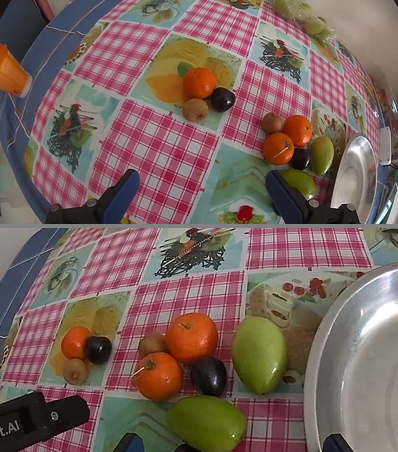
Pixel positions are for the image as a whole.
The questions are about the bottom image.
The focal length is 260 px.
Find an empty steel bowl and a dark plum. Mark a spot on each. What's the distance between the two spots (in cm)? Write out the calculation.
Empty steel bowl: pixel (321, 347), depth ≈ 15.3 cm
Dark plum: pixel (209, 376), depth ≈ 17.7 cm
Difference in the image plane ≈ 7.3 cm
Depth difference = 17.7 - 15.3 = 2.4 cm
Distance = √(difference in the image plane² + depth difference²) = √(7.3² + 2.4²) = 7.7 cm
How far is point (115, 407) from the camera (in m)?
0.209
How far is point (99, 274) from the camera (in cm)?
30.4
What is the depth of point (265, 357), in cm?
16.2
